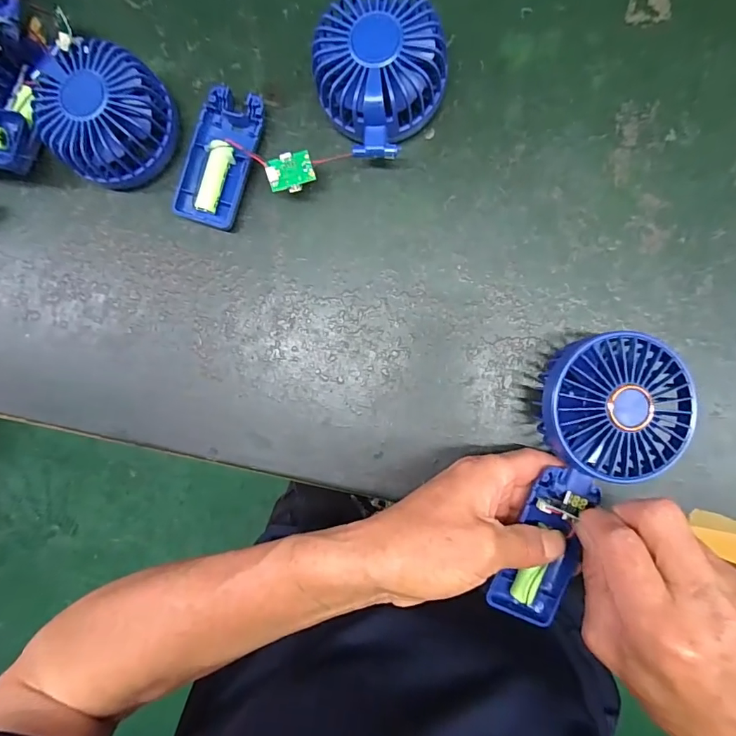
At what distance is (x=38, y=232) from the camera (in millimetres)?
345

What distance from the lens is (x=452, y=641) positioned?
12.71 inches

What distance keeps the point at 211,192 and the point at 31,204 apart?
0.152 metres

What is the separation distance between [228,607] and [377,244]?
0.252 m

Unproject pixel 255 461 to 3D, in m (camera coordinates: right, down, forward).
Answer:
(-0.083, 0.069, 0.328)

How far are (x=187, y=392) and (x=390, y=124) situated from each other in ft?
0.764

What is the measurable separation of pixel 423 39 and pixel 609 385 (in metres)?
0.239

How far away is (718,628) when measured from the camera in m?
0.195

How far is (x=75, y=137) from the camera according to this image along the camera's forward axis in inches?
11.68

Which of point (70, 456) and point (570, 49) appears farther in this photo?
point (70, 456)

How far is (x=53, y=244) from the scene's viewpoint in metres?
0.343

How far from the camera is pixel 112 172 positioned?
12.04 inches

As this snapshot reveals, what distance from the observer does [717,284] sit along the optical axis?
295 mm

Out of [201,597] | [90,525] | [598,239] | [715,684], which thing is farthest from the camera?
[90,525]

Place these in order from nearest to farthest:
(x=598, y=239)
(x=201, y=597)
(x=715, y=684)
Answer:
(x=715, y=684) → (x=201, y=597) → (x=598, y=239)

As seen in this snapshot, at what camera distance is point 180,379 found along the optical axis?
332mm

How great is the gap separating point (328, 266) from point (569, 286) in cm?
16.8

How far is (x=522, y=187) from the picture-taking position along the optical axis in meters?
0.309

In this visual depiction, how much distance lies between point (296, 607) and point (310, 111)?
33.0 centimetres

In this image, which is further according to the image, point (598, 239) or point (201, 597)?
point (598, 239)

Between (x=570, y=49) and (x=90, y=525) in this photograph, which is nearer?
(x=570, y=49)

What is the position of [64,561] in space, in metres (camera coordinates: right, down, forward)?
(-0.738, 0.471, 1.089)

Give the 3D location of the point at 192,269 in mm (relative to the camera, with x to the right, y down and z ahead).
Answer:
(-129, -73, 329)
